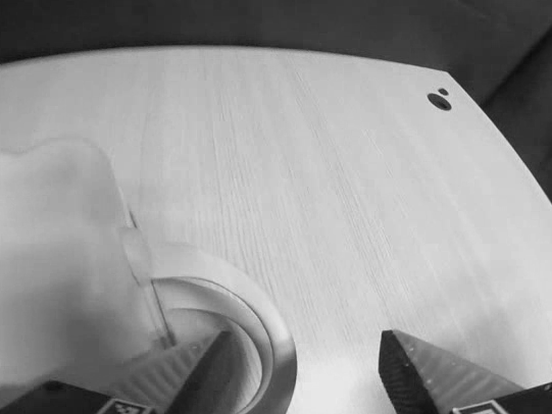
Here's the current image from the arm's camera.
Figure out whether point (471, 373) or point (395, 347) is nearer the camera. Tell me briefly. Should be point (471, 373).
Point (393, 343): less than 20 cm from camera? yes
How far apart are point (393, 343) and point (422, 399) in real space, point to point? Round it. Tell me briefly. Approximately 5 cm.
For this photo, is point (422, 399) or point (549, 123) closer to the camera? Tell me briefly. Point (422, 399) sits closer.
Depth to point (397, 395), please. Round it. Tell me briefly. 11 cm or so.
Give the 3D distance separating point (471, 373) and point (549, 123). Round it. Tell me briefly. They're about 76 cm apart.
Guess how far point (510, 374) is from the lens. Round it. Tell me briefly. The depth is 27 cm.
